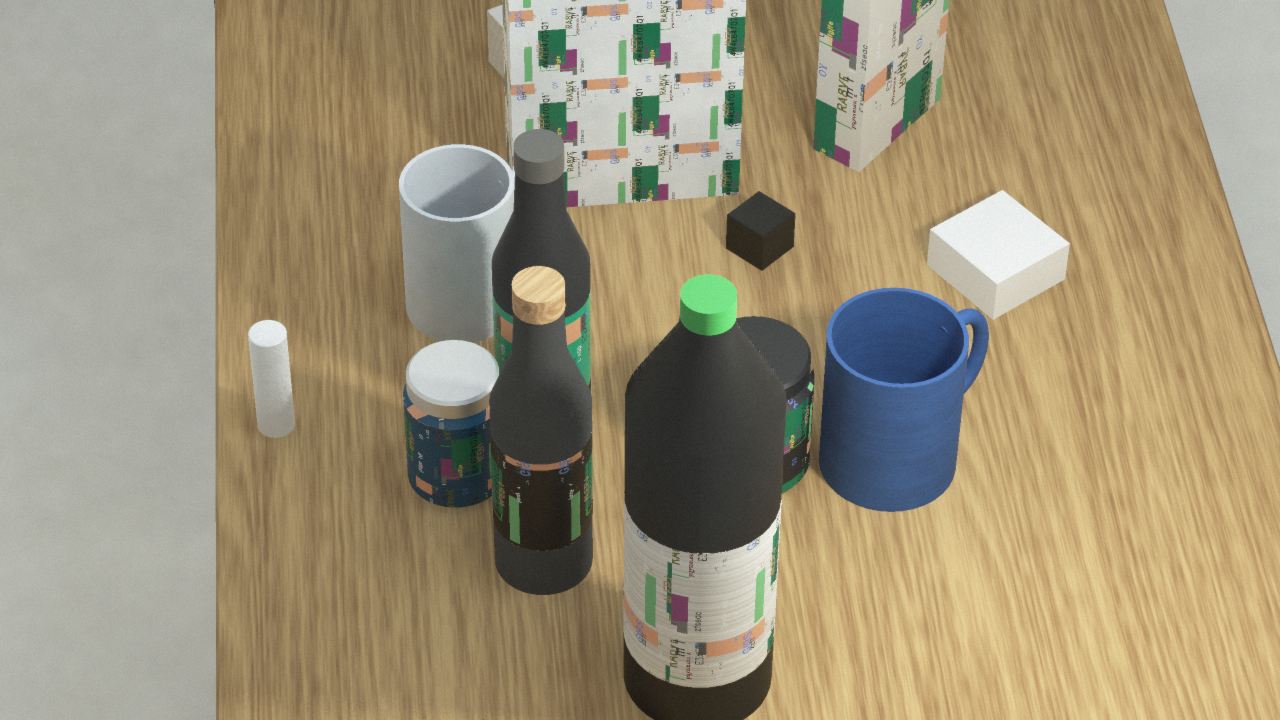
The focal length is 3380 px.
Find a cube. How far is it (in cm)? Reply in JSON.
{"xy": [760, 230], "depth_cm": 223.1}
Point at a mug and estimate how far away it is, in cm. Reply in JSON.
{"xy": [893, 422], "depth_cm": 204.1}
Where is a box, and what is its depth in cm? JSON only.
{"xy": [997, 254], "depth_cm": 221.4}
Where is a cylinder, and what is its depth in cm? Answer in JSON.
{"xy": [271, 378], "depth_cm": 210.0}
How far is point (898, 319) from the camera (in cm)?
209.6
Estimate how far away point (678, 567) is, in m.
1.875
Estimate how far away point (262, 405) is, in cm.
211.9
